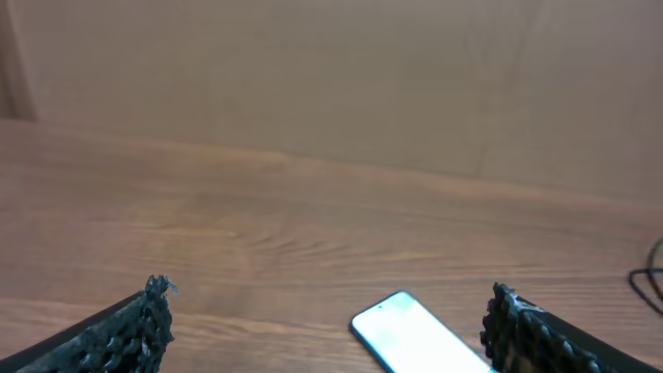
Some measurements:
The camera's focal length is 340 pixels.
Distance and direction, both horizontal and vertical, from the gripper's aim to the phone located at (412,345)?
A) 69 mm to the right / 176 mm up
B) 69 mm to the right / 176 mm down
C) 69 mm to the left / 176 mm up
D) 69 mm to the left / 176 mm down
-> B) 69 mm to the right / 176 mm down
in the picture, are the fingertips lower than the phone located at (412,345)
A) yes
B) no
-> B) no
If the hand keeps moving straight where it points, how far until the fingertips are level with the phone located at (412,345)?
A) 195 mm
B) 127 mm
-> B) 127 mm
